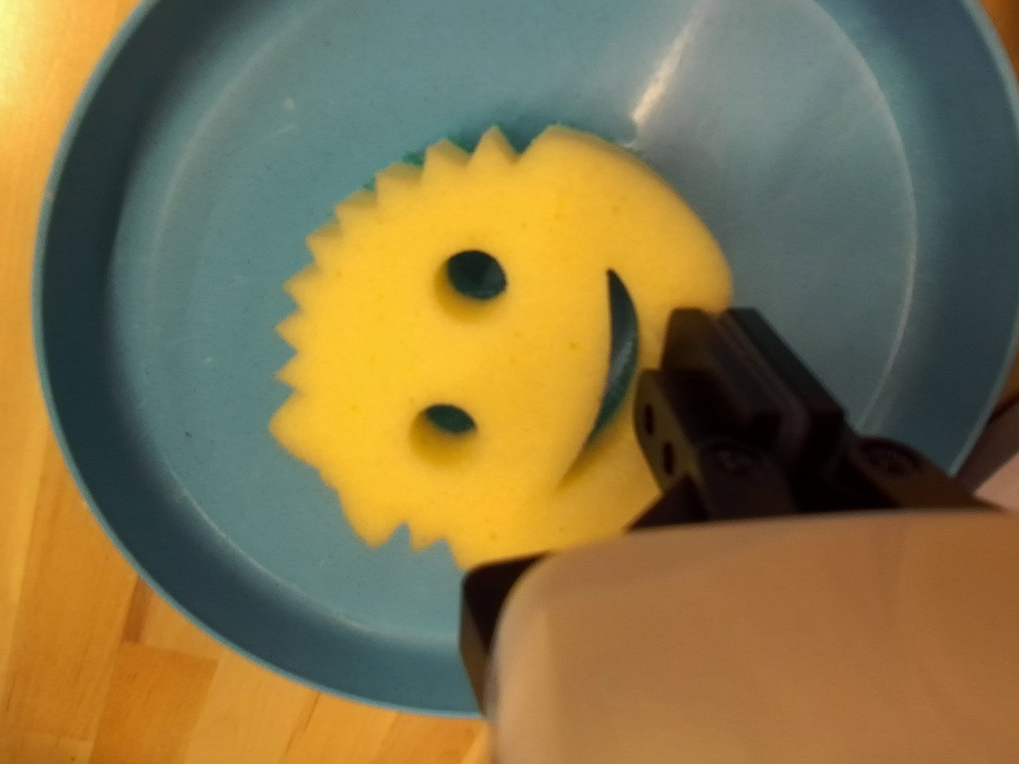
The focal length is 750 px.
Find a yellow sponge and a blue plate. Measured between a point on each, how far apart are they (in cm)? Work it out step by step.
Yellow sponge: pixel (529, 346), depth ≈ 16.2 cm
Blue plate: pixel (80, 354), depth ≈ 19.5 cm
Gap across the image ≈ 11.1 cm
Depth gap = 19.5 − 16.2 = 3.3 cm
Straight-line distance = √(gap across the image² + depth gap²) = √(11.1² + 3.3²) = 11.6 cm
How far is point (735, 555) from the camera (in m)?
0.07
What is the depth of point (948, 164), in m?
0.19
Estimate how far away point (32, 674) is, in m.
0.27
